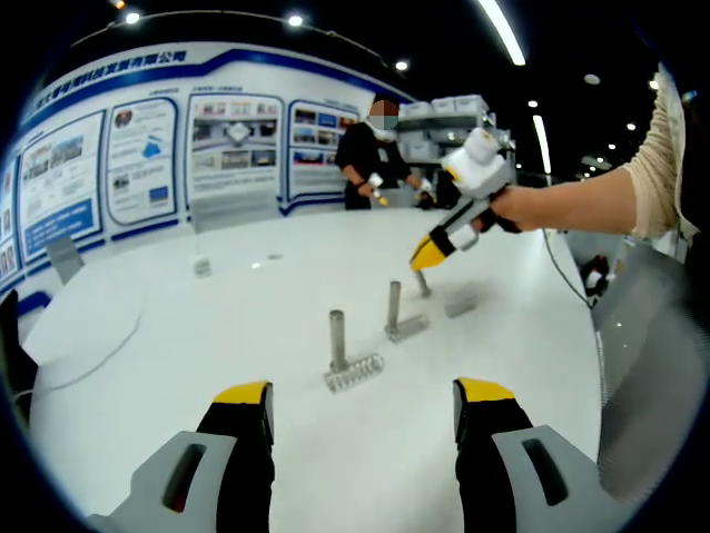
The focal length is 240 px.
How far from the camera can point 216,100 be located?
1427 millimetres

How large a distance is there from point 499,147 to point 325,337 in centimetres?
29.8

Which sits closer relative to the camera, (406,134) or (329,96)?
(329,96)

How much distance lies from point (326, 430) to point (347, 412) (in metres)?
0.023

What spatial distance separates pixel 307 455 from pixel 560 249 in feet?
3.399

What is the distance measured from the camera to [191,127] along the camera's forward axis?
54.29 inches

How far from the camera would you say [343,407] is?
0.157 meters

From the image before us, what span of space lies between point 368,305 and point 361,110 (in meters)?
2.977

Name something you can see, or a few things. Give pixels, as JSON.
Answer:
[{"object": "blue band", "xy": [134, 77]}, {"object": "panels", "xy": [145, 146]}]

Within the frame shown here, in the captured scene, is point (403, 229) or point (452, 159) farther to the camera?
point (403, 229)

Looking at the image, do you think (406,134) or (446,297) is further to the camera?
(406,134)

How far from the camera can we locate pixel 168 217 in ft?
4.893

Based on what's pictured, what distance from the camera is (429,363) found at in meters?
0.204

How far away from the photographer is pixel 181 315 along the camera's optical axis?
0.856ft

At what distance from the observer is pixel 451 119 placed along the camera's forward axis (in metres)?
2.105

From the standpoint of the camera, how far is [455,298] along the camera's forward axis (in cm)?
32.8

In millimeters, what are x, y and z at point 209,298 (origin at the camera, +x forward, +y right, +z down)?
(310, -222, 48)

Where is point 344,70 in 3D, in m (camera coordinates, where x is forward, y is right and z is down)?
(2.138, -0.142, -2.385)
